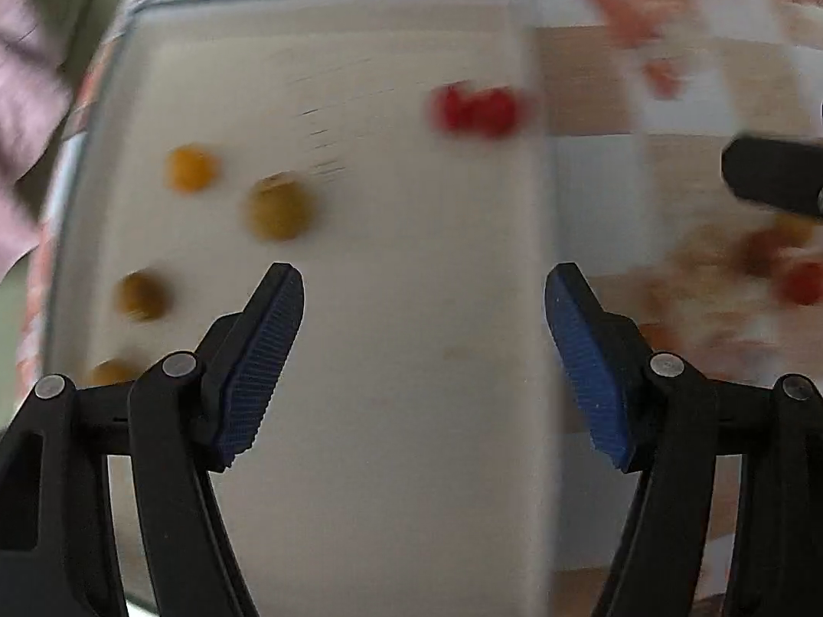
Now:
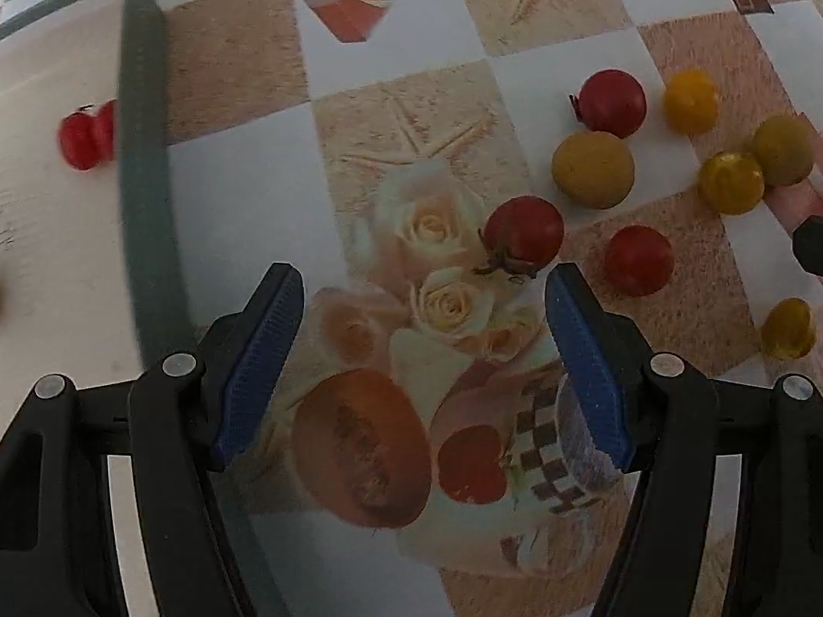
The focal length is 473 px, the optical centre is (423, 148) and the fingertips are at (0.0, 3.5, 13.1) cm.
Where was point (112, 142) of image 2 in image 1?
[514, 123]
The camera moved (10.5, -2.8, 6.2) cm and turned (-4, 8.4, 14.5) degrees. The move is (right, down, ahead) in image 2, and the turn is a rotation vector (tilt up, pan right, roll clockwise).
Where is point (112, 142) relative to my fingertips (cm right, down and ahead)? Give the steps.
In image 1: (514, 123)
Lens distortion: too large to triangulate
Depth ~ 13.6 cm
Right of the camera ~ -10.6 cm
Down from the camera ~ -0.2 cm
From the fingertips = (right, down, depth) - fingertips = (-10.6, -0.2, 13.6) - (0.0, 3.5, 13.1) = (-10.6, -3.7, 0.5) cm
Would closing now pinch that exact spot? no
